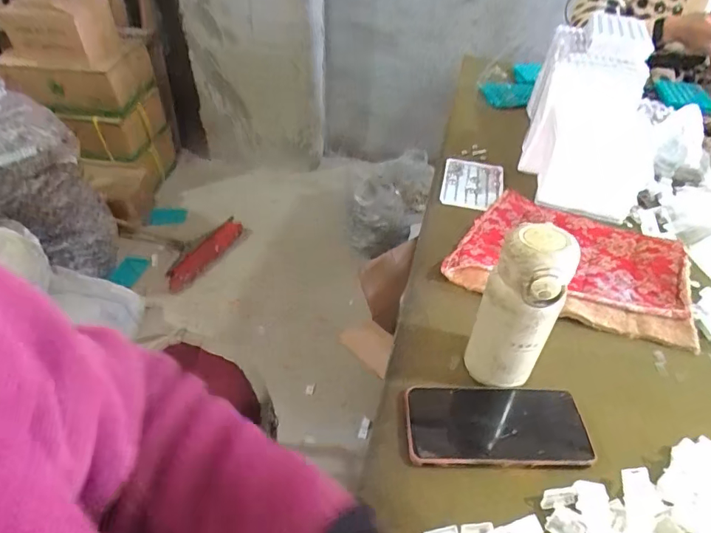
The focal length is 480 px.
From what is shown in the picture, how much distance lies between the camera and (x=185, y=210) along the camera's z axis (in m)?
2.026

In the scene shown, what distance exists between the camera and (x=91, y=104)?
1772 mm

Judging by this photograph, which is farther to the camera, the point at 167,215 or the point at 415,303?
the point at 167,215

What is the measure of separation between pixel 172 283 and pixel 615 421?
1464 mm

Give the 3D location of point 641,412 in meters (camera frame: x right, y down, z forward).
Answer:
(0.278, 0.142, 0.463)

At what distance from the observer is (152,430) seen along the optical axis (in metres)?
0.292

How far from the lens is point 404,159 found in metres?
1.617

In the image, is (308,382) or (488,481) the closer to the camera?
(488,481)

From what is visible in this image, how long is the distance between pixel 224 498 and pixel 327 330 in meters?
1.184

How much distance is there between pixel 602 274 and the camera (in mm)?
614

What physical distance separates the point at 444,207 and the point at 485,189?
82 mm

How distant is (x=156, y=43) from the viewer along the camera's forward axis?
200.3 centimetres

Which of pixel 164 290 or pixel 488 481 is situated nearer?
pixel 488 481

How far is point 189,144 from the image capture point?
2.459 metres

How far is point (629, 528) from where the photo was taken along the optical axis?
0.372 meters

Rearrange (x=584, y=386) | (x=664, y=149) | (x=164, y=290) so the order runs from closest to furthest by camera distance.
(x=584, y=386) → (x=664, y=149) → (x=164, y=290)

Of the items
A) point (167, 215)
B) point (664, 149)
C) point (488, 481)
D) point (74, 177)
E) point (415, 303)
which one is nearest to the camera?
point (488, 481)

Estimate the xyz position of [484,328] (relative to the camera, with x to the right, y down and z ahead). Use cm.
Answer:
(12.0, 5.7, 44.3)

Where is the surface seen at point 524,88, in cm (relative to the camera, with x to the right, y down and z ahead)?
(36.2, -38.0, 102.9)

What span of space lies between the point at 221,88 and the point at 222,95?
6.4cm

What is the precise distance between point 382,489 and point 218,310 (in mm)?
1300

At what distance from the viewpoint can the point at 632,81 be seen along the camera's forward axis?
2.523 ft

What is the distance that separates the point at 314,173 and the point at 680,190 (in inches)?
55.68
